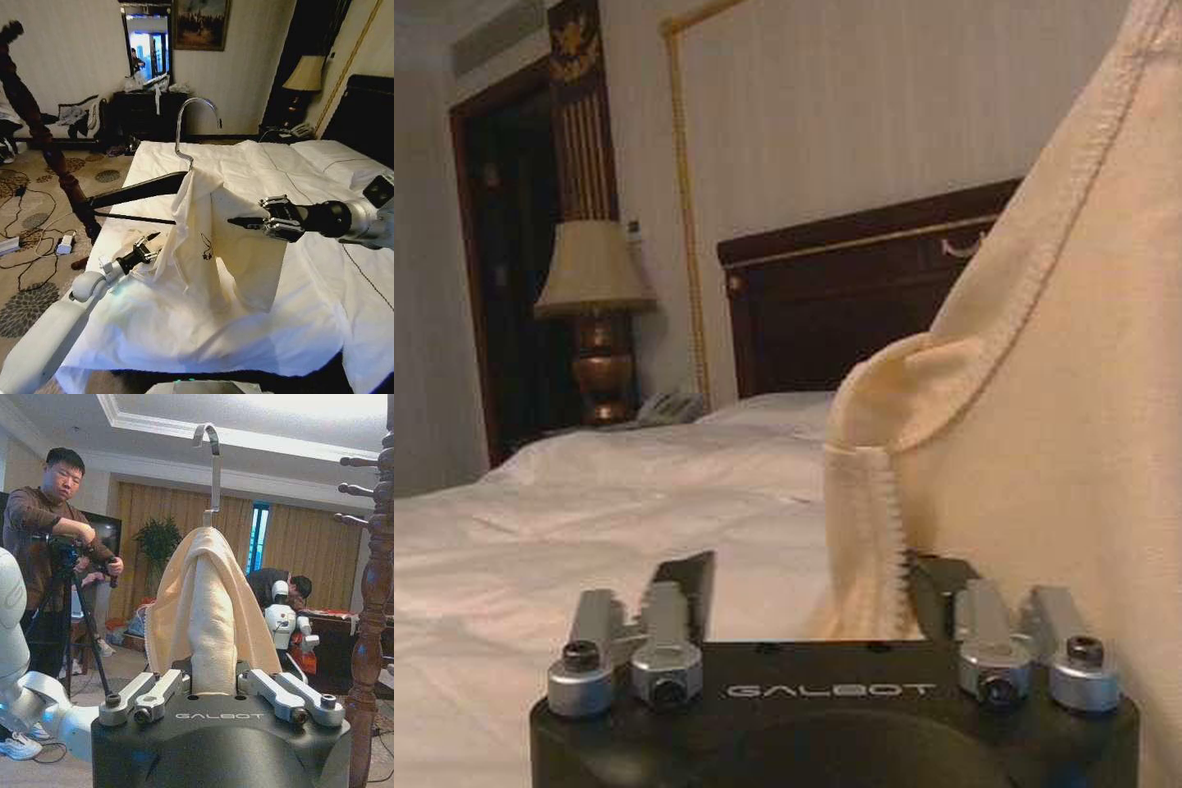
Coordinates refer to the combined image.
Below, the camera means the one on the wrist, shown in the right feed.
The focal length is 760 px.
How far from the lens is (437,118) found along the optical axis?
11.955 ft

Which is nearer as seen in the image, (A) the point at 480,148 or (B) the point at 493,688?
(B) the point at 493,688

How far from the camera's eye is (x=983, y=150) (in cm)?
203.1

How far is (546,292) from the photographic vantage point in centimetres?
264.0

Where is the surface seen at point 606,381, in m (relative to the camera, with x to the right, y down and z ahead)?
(-0.651, -0.048, 2.694)

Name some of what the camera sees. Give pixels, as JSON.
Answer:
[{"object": "clothes", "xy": [1109, 373]}]

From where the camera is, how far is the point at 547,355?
12.305ft

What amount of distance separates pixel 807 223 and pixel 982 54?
0.668 m

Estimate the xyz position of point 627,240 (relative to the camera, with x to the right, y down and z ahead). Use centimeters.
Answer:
(-58.8, -56.0, 275.5)

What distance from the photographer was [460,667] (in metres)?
0.559

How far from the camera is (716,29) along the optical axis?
8.387 ft

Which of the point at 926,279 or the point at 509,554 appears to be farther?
the point at 926,279

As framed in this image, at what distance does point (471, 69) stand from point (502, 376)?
1449 millimetres

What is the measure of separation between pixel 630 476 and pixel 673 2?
1.995 meters

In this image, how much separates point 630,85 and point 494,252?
1281 millimetres

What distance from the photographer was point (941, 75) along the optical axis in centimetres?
208.2

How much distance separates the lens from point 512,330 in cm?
369.9

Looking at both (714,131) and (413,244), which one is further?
(413,244)
